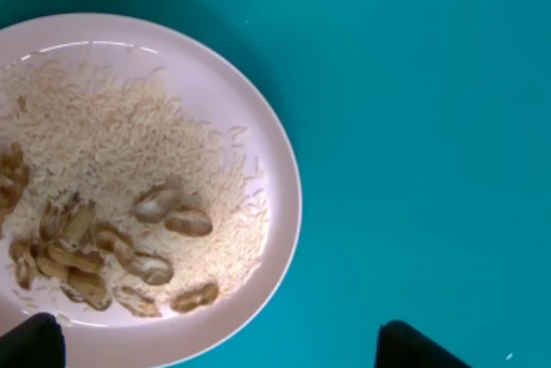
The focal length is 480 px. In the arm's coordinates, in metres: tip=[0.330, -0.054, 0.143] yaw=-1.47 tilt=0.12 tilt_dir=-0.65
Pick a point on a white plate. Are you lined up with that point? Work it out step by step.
White plate: pixel (117, 343)
Going straight down, the gripper lands at: (194, 135)
Offset right in the image ≈ -0.044 m
Offset up in the image ≈ -0.121 m
Image right, in the arm's axes = (cos(yaw), sin(yaw)) = (cos(-1.47), sin(-1.47)) = (0.101, -0.995)
Image up, in the arm's axes = (-sin(yaw), cos(yaw)) = (0.995, 0.101)
Move = offset right × image right + offset up × image up = -0.044 × (0.101, -0.995) + (-0.121) × (0.995, 0.101) = (-0.125, 0.032) m
Goal = tip + move = (0.330, -0.054) + (-0.125, 0.032) = (0.205, -0.022) m
Length of the move = √((-0.125)² + 0.032²) = 0.129 m
Lined up (within 0.02 m)? 0.129 ≥ 0.02, so no
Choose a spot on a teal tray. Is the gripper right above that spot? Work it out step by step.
Teal tray: pixel (454, 77)
Going straight down, the gripper lands at: (194, 135)
Offset right in the image ≈ 0.127 m
Offset up in the image ≈ 0.025 m
Image right, in the arm's axes = (cos(yaw), sin(yaw)) = (cos(-1.47), sin(-1.47)) = (0.101, -0.995)
Image up, in the arm's axes = (-sin(yaw), cos(yaw)) = (0.995, 0.101)
Move = offset right × image right + offset up × image up = 0.127 × (0.101, -0.995) + 0.025 × (0.995, 0.101) = (0.038, -0.124) m
Goal = tip + move = (0.330, -0.054) + (0.038, -0.124) = (0.368, -0.178) m
Length of the move = √(0.038² + (-0.124)²) = 0.130 m
Lined up (within 0.02 m)? 0.130 ≥ 0.02, so no
